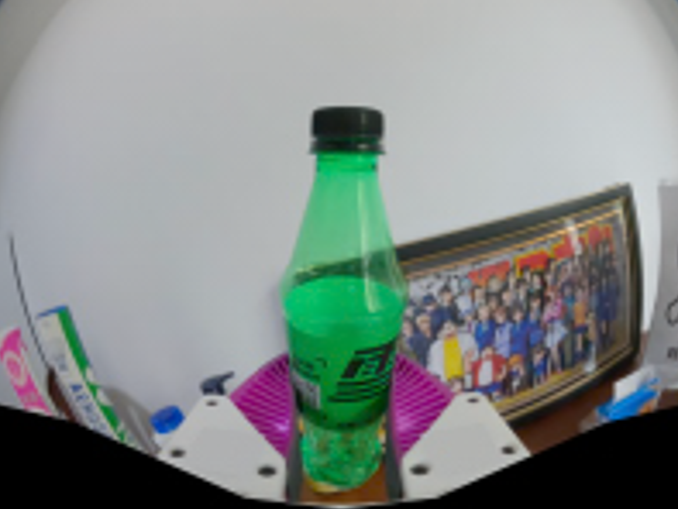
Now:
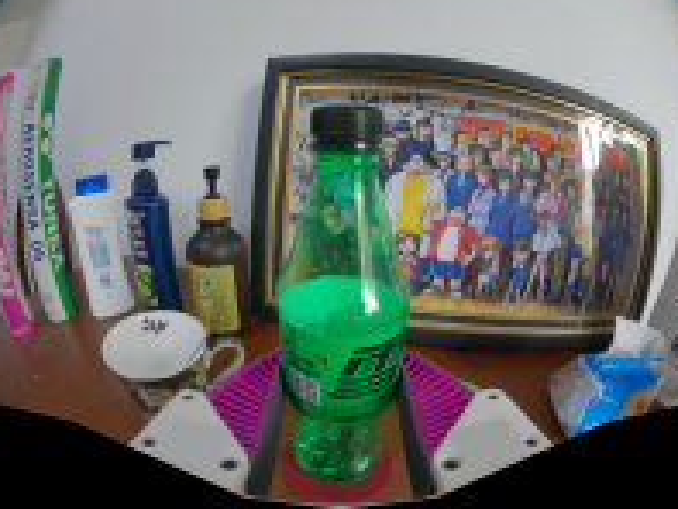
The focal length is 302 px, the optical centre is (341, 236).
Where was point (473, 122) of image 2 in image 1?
[482, 272]
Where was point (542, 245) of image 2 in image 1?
[552, 341]
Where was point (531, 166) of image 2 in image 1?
[534, 289]
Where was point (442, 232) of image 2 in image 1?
[479, 368]
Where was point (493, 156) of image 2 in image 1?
[505, 296]
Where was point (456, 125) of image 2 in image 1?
[470, 283]
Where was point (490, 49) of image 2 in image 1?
[477, 185]
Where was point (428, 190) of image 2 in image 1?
[462, 344]
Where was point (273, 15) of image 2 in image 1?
[266, 204]
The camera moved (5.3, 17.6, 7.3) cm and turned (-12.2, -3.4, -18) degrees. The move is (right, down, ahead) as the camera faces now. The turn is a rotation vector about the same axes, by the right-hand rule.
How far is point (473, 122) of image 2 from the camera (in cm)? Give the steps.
Match in image 1: (482, 272)
Lens distortion: too large to triangulate
Depth ≈ 32.5 cm
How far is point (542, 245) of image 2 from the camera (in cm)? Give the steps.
Match in image 1: (552, 341)
Lens distortion: too large to triangulate
Depth ≈ 31.7 cm
